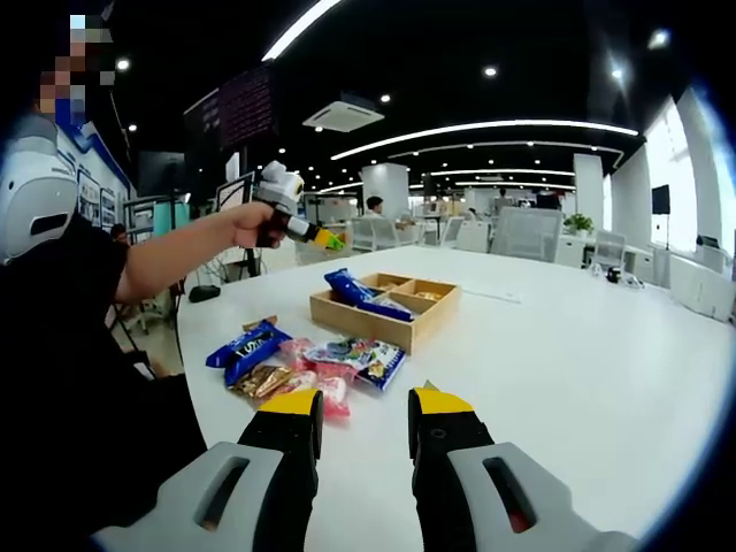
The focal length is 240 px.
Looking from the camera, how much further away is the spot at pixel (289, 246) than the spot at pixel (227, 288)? That's about 152.9 centimeters.
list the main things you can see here snack packets, wooden box, white table, gripper jaws, office chairs, a person's arm
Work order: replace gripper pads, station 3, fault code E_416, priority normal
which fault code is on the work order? E_416
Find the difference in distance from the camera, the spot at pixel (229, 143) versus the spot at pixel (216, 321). The spot at pixel (229, 143) is 33.1 centimeters farther back.
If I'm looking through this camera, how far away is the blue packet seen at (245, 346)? I'd estimate 26.7 centimeters.
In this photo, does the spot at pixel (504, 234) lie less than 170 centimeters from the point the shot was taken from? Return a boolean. true
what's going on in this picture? A gripper with yellow-tipped jaws faces a white office table with wrapped snacks and a divided wooden box, while a person on the left reaches out an arm near another gripper.
